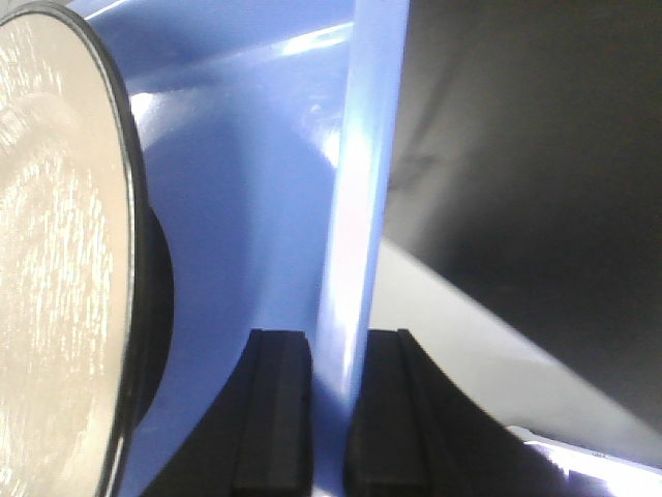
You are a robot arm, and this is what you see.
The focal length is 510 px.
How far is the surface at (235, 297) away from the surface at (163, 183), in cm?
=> About 6.1 centimeters
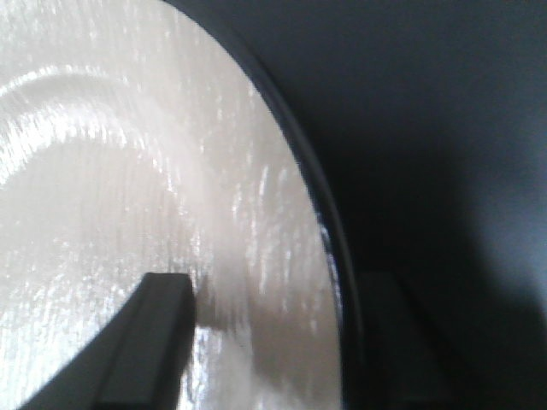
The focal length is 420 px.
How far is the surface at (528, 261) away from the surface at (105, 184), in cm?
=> About 11.9 centimeters
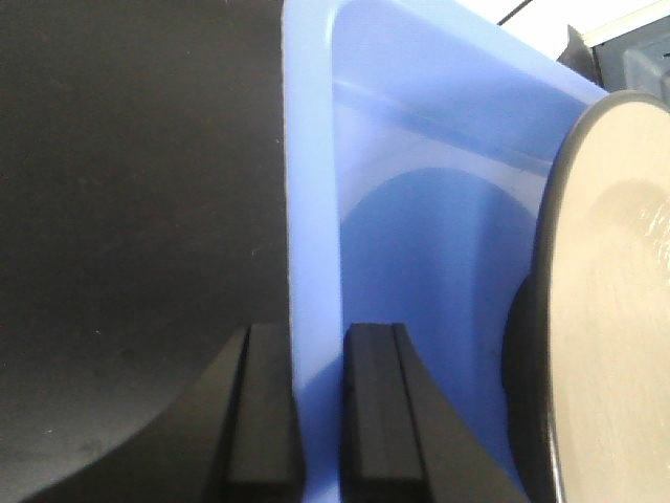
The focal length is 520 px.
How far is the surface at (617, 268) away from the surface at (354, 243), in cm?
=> About 11.1 centimeters
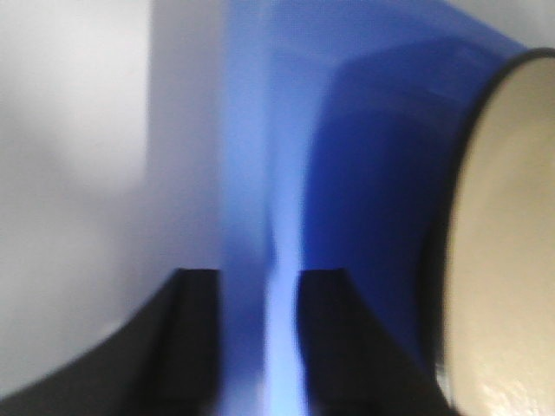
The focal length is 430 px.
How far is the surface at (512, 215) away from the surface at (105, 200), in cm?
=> About 17.4 centimeters
